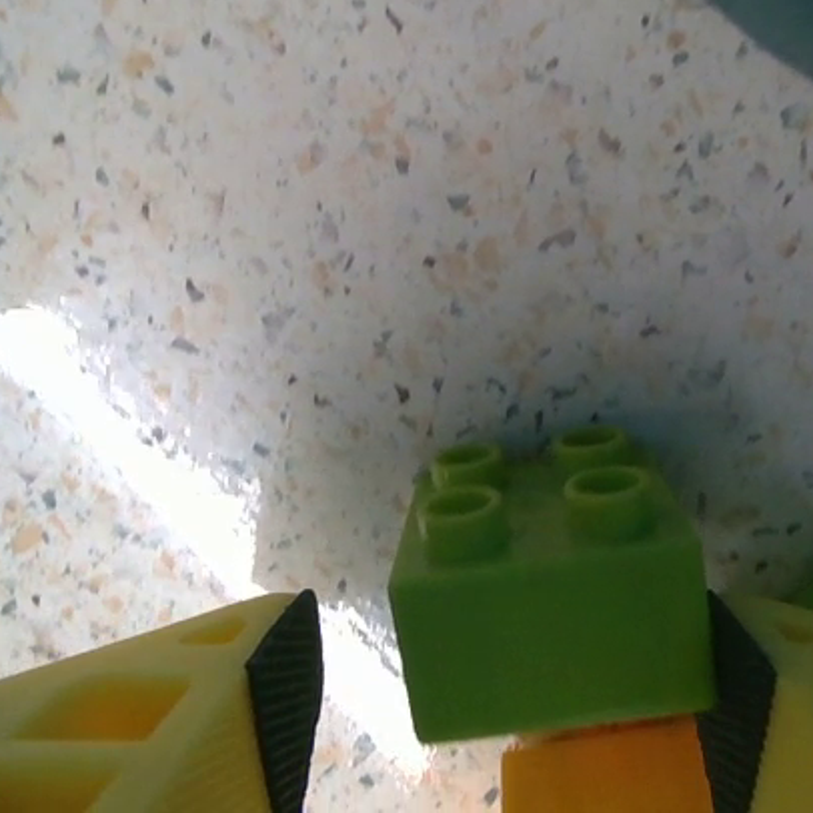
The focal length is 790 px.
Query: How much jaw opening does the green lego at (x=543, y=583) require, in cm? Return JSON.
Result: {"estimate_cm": 3}
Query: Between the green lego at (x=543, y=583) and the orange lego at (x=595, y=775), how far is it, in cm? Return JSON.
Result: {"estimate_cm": 4}
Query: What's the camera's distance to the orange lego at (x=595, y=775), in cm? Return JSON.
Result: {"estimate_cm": 10}
